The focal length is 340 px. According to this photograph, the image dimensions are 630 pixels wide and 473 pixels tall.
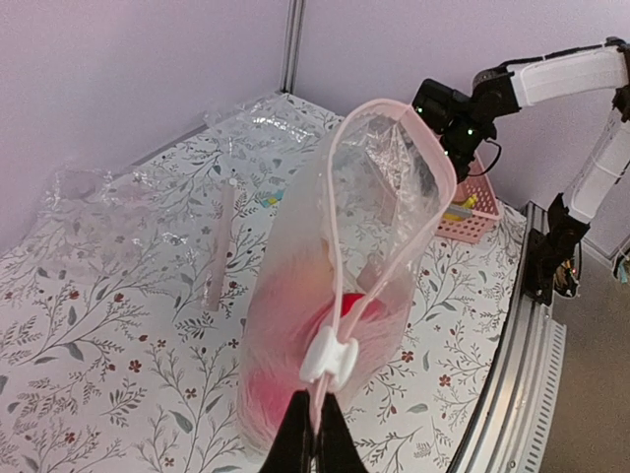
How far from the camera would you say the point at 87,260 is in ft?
1.421

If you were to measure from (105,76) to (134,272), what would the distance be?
338 millimetres

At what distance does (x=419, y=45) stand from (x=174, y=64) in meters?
0.535

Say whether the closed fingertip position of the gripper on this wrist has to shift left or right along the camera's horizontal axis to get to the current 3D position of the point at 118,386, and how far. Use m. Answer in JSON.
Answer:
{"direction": "left", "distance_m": 0.232}

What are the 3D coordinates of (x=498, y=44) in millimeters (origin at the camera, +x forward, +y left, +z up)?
(560, -395, 397)

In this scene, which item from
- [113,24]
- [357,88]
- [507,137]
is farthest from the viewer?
[357,88]

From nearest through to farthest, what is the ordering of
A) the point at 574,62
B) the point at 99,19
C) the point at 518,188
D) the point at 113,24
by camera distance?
the point at 574,62
the point at 99,19
the point at 113,24
the point at 518,188

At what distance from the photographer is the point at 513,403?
0.374 m

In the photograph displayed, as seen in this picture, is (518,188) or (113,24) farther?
(518,188)

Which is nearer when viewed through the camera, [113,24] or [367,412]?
[367,412]

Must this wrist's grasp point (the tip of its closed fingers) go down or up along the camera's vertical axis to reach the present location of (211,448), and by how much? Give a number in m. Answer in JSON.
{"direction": "down", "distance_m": 0.185}

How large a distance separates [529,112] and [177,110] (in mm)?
767

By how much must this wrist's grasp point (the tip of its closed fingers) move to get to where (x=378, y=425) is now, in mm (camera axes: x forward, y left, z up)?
(254, -78, -176)

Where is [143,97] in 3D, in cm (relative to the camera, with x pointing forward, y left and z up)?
(54.8, 32.0, 25.6)

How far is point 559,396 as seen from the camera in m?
0.381

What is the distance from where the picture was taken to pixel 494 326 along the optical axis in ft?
1.512

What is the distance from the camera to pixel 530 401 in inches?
14.80

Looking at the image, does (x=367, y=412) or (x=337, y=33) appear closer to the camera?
(x=367, y=412)

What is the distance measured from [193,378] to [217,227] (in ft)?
0.798

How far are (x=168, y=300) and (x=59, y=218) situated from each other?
259 mm

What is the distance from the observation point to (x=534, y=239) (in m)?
0.609

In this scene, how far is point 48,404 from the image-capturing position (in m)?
0.286

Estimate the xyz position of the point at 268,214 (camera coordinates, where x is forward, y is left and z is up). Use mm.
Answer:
(552, 72, 30)

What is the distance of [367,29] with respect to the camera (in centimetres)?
70.3

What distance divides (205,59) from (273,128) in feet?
0.723

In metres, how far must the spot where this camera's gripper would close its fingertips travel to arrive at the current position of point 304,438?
0.022

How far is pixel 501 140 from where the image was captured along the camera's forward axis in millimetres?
681
